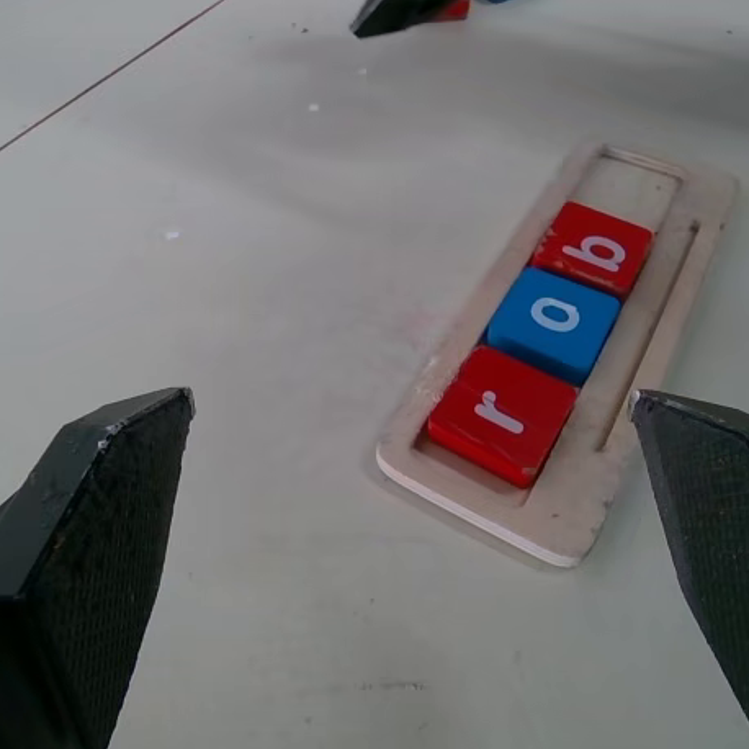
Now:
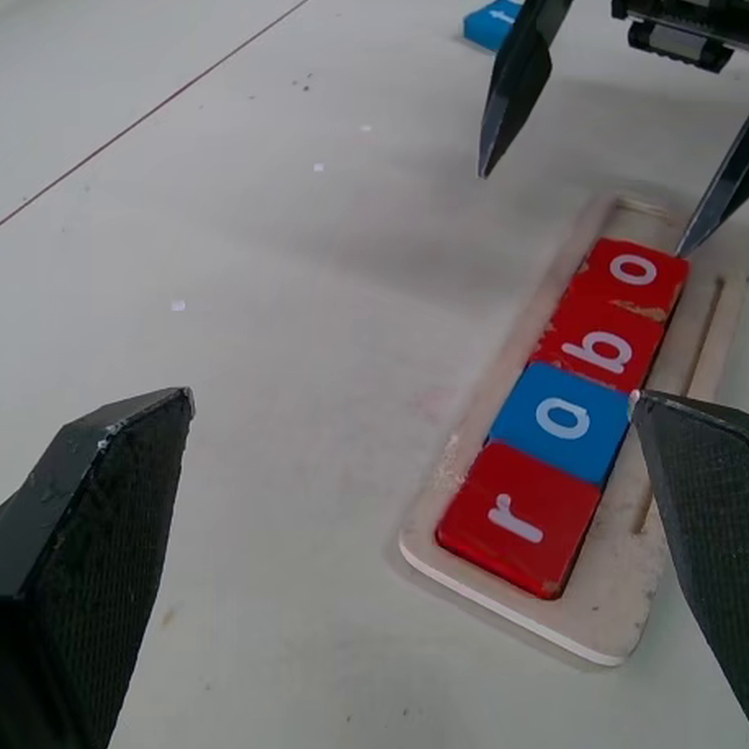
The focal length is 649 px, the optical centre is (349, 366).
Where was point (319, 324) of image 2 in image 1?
[309, 254]
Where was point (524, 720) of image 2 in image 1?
[483, 609]
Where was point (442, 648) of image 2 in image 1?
[411, 546]
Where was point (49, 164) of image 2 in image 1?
[47, 95]
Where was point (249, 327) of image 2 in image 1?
[240, 255]
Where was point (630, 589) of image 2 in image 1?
[589, 499]
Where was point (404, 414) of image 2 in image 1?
[386, 339]
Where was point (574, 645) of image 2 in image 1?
[534, 545]
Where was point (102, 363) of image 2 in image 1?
[97, 284]
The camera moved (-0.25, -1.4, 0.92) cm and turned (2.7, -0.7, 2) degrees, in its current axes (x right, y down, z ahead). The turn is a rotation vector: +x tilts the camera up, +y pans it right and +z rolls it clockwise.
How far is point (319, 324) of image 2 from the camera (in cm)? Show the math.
Same point in image 1: (309, 254)
Lens distortion: small
With the camera's turn undone = (309, 254) rotated by (-2.7, 0.7, -2) degrees = (314, 287)
Parallax in y = 287 - 324 = -37 px
Pixels from centre = 287 - 366 = -79 px
Depth = (focal length * move down - pixels from centre * move ahead) / parallax = (649 * (-1.4) - (-79) * 0.92) / (-37) = (-908.6 - (-72.68)) / (-37) = -835.92 / (-37) = 22.6 cm
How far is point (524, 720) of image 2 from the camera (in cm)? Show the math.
Same point in image 1: (483, 609)
Lens distortion: small
With the camera's turn undone = (483, 609) rotated by (-2.7, 0.7, -2) degrees = (503, 640)
Parallax in y = 640 - 720 = -80 px
Pixels from centre = 640 - 366 = 274 px
Depth = (focal length * move down - pixels from centre * move ahead) / parallax = (649 * (-1.4) - 274 * 0.92) / (-80) = (-908.6 - 252.08) / (-80) = -1160.68 / (-80) = 14.5 cm
